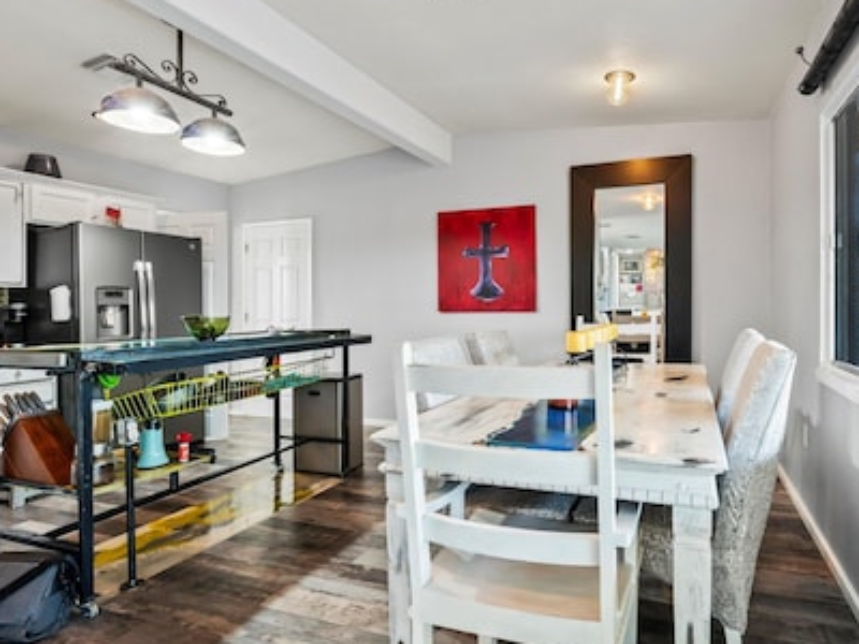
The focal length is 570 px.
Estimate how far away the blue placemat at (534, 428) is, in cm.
190.2
